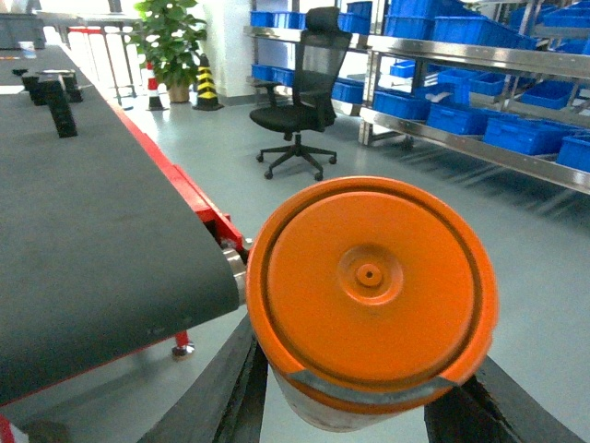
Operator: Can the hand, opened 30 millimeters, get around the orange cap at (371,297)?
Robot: No.
